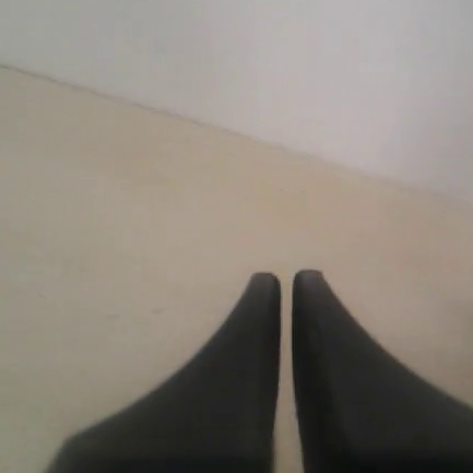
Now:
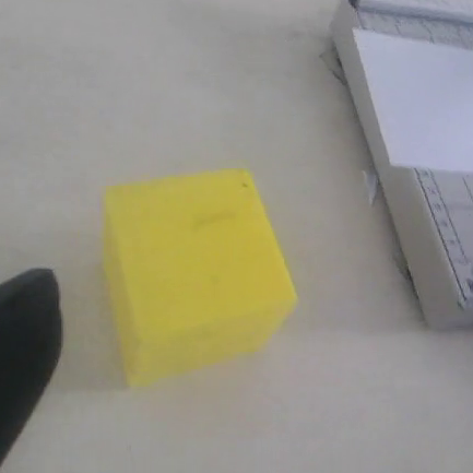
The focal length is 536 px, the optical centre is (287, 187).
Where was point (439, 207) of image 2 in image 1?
out of view
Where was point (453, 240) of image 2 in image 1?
out of view
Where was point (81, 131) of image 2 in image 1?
hidden
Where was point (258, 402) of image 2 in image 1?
out of view
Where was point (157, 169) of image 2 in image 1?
hidden
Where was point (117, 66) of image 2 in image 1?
[416, 337]
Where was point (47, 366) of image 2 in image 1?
on the gripper
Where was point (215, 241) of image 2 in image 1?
out of view
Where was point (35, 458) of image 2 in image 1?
out of view
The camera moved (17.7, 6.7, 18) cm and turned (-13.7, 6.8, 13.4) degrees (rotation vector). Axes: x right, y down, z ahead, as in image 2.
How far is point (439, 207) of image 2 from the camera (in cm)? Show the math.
In image 1: out of view, so can't triangulate
Depth by eye ≈ 28.7 cm
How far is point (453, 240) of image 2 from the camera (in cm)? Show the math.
In image 1: out of view, so can't triangulate
Depth by eye ≈ 27.6 cm
